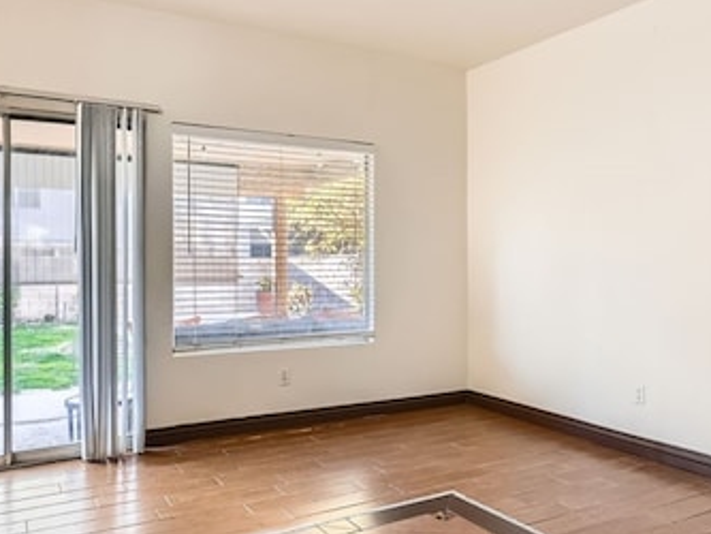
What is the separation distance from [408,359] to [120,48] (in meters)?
3.17

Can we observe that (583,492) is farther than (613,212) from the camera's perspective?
No

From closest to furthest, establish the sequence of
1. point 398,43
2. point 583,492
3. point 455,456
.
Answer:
point 583,492
point 455,456
point 398,43

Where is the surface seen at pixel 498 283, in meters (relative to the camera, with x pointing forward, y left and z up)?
(5.41, -1.19, -0.13)

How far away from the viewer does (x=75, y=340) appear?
428 centimetres

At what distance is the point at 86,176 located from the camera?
13.8 feet

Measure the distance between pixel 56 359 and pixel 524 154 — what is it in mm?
3669

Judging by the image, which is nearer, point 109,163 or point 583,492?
point 583,492

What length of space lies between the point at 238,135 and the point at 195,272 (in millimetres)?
1024

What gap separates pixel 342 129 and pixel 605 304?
7.76 ft

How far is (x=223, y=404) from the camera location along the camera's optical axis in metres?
4.74

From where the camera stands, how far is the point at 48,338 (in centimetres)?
425

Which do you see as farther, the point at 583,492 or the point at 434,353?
the point at 434,353

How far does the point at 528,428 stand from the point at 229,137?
3065mm

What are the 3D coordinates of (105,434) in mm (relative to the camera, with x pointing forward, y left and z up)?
(4230, 1581, -1066)

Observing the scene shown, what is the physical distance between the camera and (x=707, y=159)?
12.5 feet

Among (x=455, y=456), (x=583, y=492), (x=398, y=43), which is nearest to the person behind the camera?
(x=583, y=492)

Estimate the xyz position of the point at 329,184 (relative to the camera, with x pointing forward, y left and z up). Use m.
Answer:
(5.21, 0.20, 0.65)

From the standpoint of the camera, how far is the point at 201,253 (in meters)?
4.68

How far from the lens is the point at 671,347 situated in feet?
13.2

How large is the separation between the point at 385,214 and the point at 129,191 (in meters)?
2.01

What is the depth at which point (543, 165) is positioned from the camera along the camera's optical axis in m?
4.98

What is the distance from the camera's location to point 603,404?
176 inches
